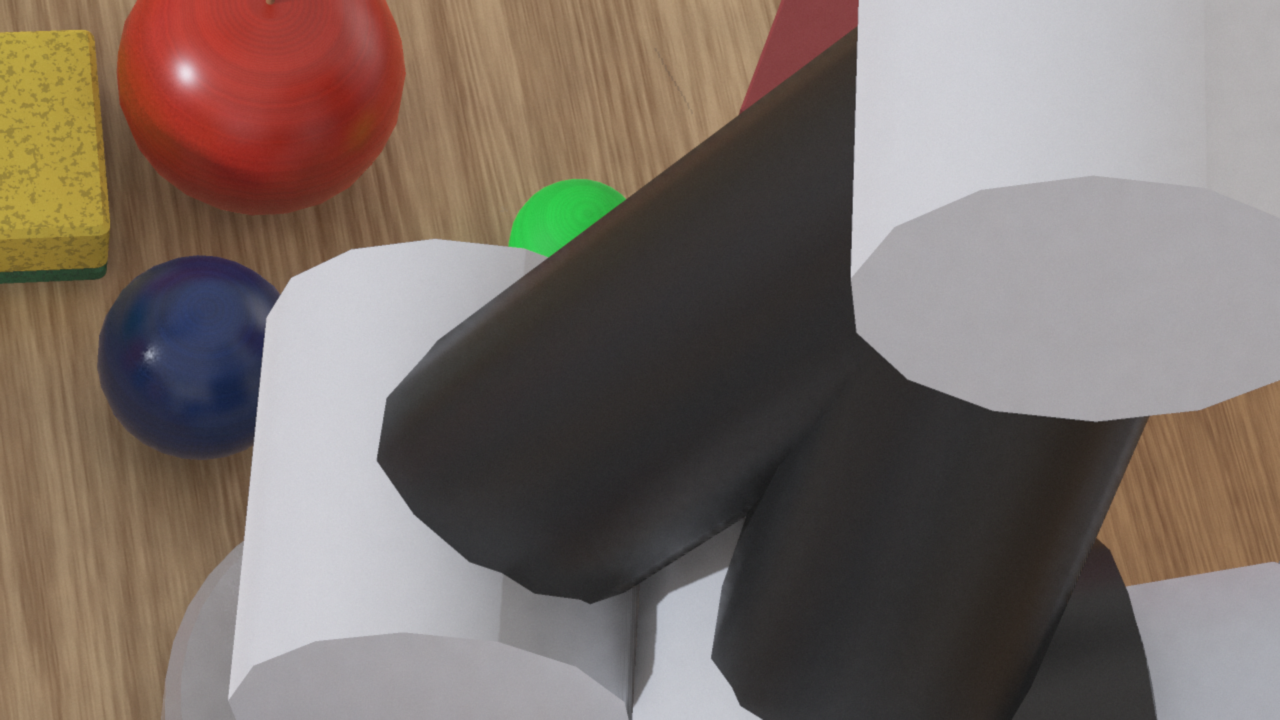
From where the picture was taken, the point at (865, 377) is about 0.95 m away.
In this image, the depth of the ball at (187, 356) is roughly 1.22 m.
The ball at (187, 356) and the point at (1087, 564) are 0.28 m apart.
As the crow flies, the point at (245, 269) to the point at (1193, 141) is 0.44 m.
The distance between the lens and the point at (1087, 564) is 1.06 m.
